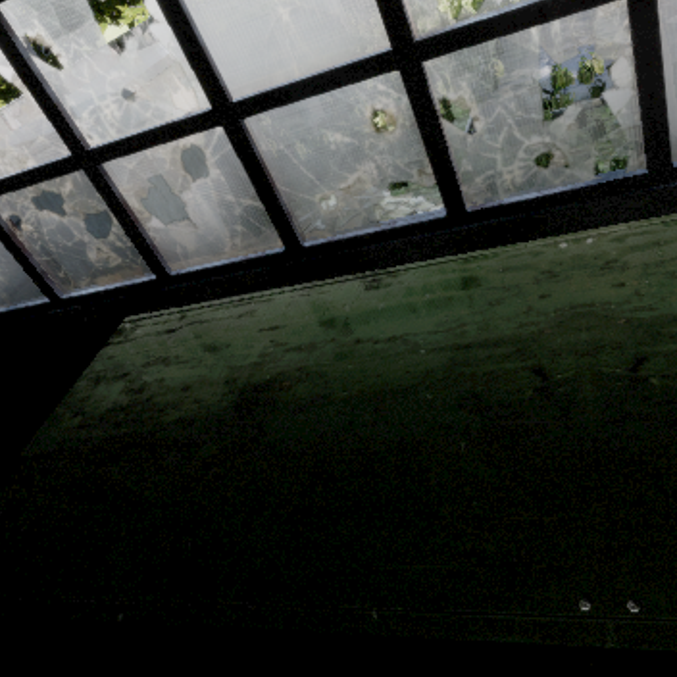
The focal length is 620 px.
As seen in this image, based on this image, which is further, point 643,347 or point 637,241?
point 637,241

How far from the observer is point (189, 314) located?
401cm

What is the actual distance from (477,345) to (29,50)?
3.80 m

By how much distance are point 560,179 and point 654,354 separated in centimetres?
805

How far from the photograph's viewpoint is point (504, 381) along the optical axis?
8.17ft

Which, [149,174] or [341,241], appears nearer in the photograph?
[341,241]

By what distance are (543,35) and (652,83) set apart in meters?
13.8

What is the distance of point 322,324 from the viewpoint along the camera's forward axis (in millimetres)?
3329

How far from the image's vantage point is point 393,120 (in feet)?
45.9

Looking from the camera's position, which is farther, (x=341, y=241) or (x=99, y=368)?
(x=341, y=241)

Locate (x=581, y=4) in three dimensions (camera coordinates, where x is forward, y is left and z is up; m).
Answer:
(3.20, -1.33, 1.82)

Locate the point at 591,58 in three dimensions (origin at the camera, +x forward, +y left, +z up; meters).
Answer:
(12.80, -5.52, 6.10)

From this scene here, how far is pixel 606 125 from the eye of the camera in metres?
10.3

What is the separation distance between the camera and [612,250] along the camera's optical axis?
284 centimetres

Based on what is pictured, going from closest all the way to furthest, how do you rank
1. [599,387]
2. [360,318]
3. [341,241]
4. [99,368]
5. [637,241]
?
1. [599,387]
2. [637,241]
3. [360,318]
4. [99,368]
5. [341,241]

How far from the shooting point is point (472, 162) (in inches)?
441

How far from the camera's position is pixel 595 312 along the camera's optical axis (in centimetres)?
258

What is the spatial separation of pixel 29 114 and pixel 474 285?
520 inches

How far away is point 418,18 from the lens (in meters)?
21.3

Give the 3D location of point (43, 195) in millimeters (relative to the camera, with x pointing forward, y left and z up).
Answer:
(10451, 4911, 2419)

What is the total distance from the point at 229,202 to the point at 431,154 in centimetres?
959

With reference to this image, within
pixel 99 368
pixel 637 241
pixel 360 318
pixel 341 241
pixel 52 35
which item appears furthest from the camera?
pixel 52 35

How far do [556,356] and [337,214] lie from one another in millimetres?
7163
